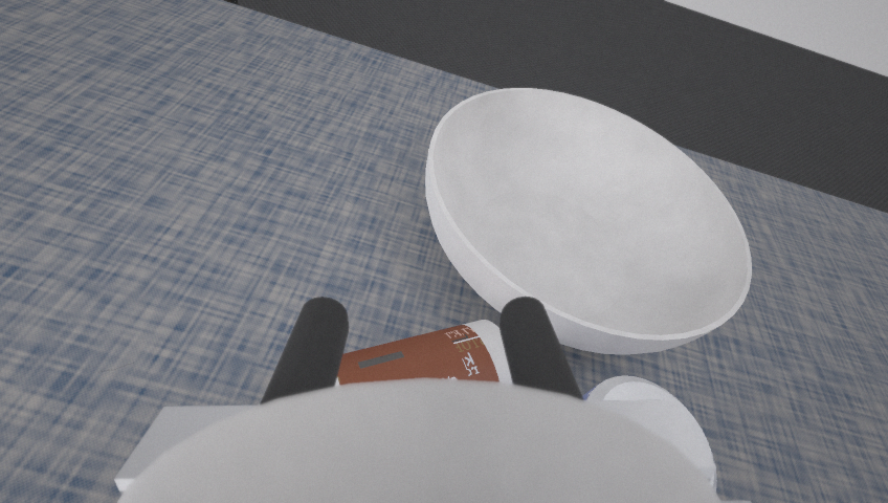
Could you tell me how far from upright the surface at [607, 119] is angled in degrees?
4
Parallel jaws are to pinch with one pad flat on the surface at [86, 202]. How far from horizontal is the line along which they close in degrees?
90
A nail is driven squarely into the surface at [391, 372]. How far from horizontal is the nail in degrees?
78
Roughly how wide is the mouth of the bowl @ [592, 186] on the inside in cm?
24.5
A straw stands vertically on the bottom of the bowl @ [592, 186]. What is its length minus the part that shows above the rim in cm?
7.6
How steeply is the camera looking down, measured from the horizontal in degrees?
50
